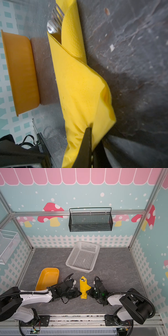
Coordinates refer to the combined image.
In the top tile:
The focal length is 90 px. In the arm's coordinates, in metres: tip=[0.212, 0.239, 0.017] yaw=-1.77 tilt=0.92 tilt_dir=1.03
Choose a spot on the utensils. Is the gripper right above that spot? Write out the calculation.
Utensils: pixel (55, 21)
Spot straight below the gripper: (96, 130)
Error right in the image ~ -0.069 m
Error up in the image ~ 0.114 m
Image right, in the arm's axes = (cos(yaw), sin(yaw)) = (cos(-1.77), sin(-1.77)) = (-0.198, -0.980)
Image up, in the arm's axes = (-sin(yaw), cos(yaw)) = (0.980, -0.198)
Move = error right * image right + error up * image up = -0.069 * (-0.198, -0.980) + 0.114 * (0.980, -0.198) = (0.125, 0.045) m
Goal = tip + move = (0.212, 0.239) + (0.125, 0.045) = (0.337, 0.284) m
Distance to move = sqrt(0.125**2 + 0.045**2) = 0.133 m
Lined up (within 0.02 m)? 0.133 >= 0.02, so no
